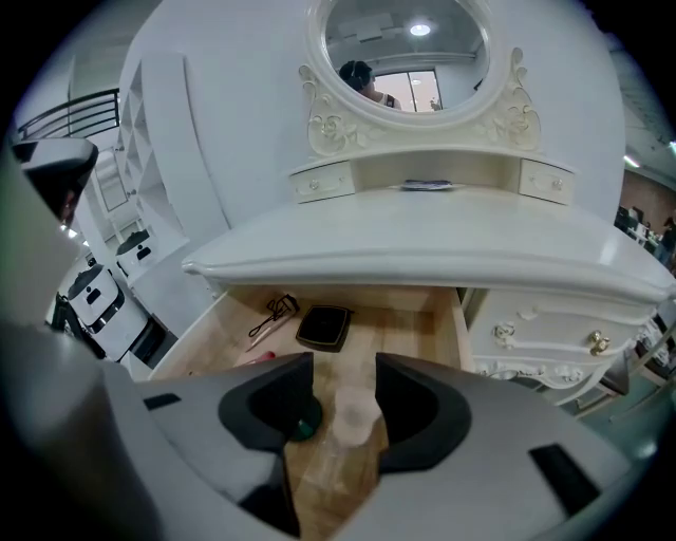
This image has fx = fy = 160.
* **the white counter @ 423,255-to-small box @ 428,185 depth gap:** 19cm
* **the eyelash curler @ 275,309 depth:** 27cm
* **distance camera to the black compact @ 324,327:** 21cm
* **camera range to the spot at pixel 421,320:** 20cm
